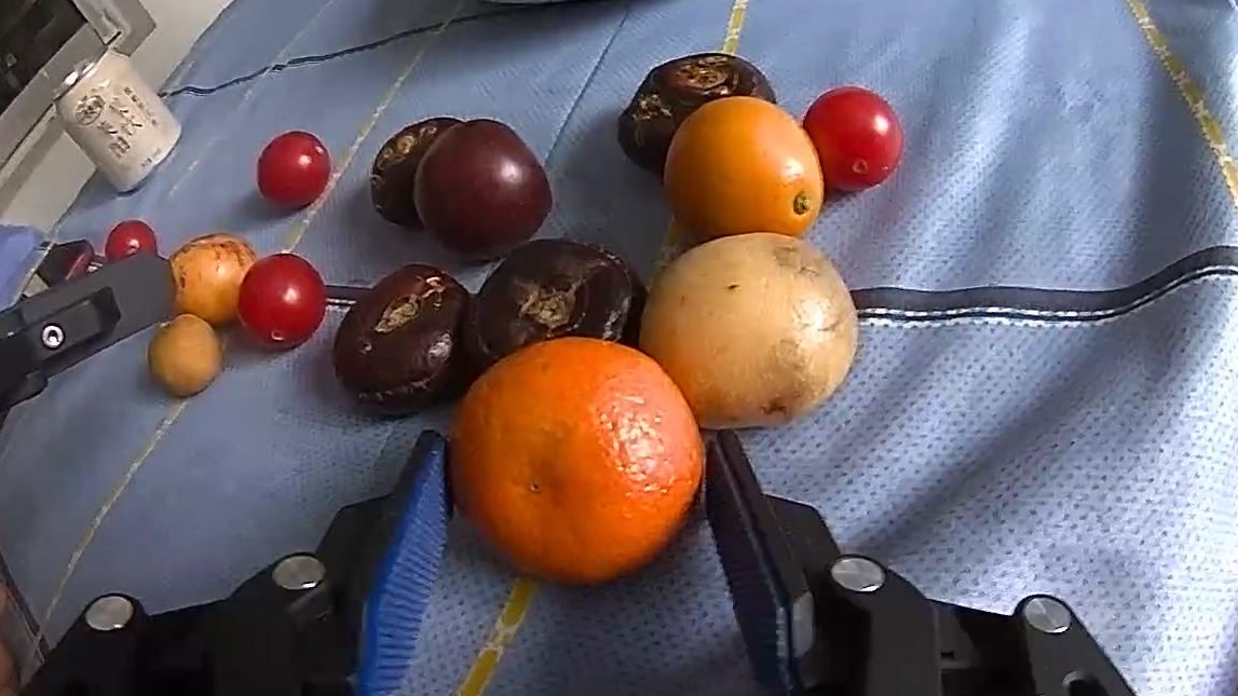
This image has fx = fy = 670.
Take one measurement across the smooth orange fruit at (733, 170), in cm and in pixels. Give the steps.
Actual size ≈ 3.6 cm
Endpoints: (664, 179), (819, 159)
Size in the image = sqrt((819 - 664)^2 + (179 - 159)^2) = 156 px
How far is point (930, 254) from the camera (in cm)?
14.3
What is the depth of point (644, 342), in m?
0.131
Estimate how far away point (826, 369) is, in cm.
11.9
